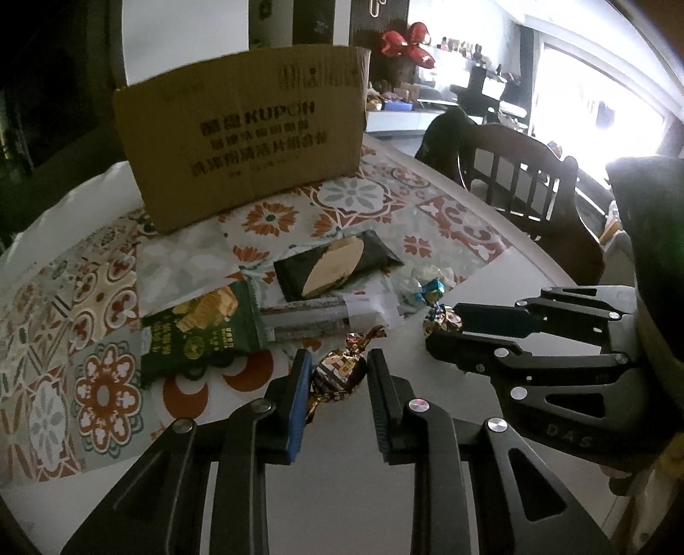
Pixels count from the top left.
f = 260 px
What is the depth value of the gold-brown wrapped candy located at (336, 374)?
Its depth is about 11.1 cm.
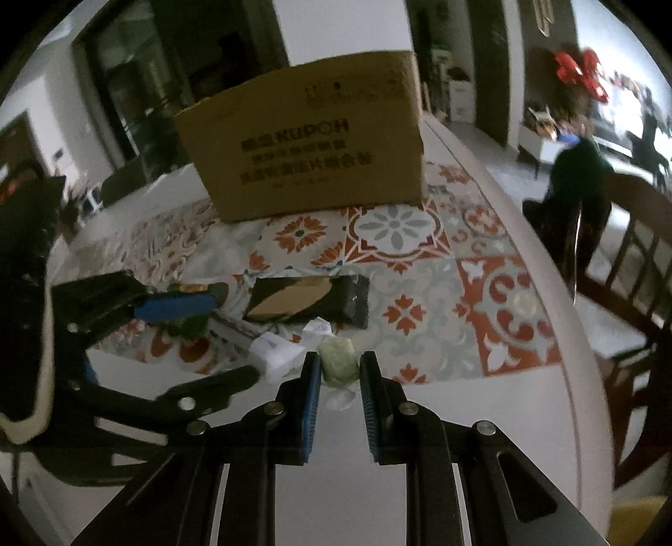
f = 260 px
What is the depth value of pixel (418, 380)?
Its depth is about 13.6 cm.
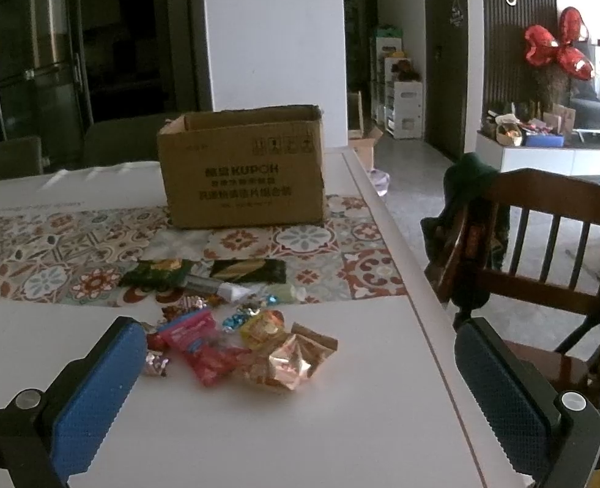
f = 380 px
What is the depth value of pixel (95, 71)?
Its depth is about 155.2 cm.
